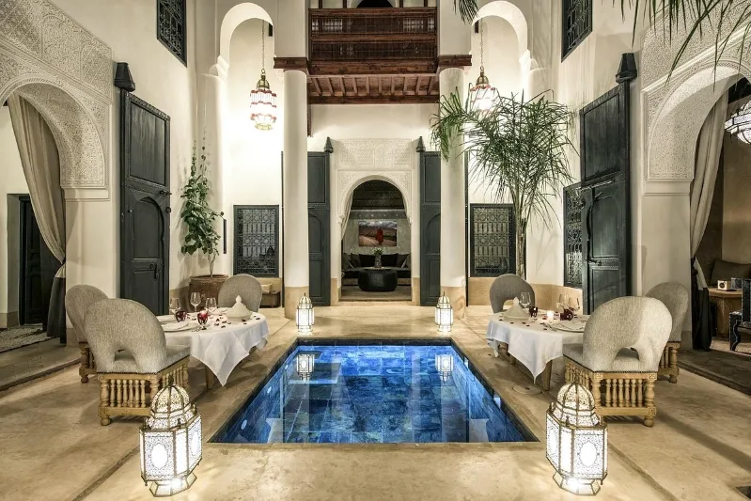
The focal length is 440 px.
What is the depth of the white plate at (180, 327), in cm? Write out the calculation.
Edges: (162, 327), (198, 324)
True size ~ 30.5 cm
Apparent size = sqrt((198 - 162)**2 + (327 - 324)**2) = 36 px
Distance from the camera = focal length * true size / apparent size = 440 * 30.5 / 36 = 372.8 cm
